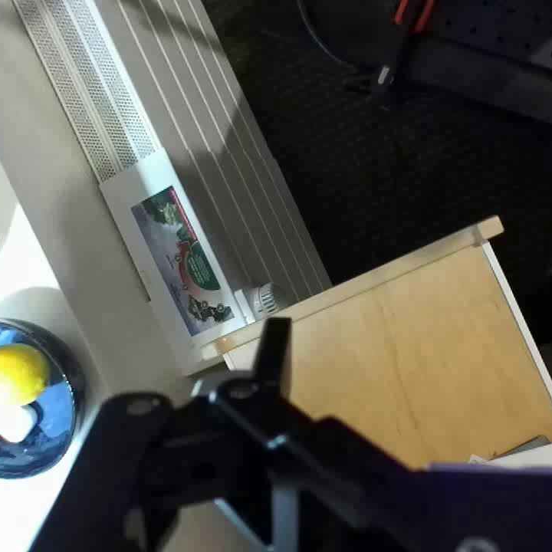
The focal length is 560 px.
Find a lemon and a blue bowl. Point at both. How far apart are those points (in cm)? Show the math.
Lemon: at (11, 370), depth ~ 60.3 cm
Blue bowl: at (1, 458), depth ~ 64.4 cm
Gap in the image plane ~ 11.4 cm
Depth gap = 64.4 - 60.3 = 4.1 cm
Straight-line distance = sqrt(gap in the image plane**2 + depth gap**2) = sqrt(11.4**2 + 4.1**2) = 12.1 cm
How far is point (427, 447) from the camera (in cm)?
66.9
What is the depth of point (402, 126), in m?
1.30
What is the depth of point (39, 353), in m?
0.62
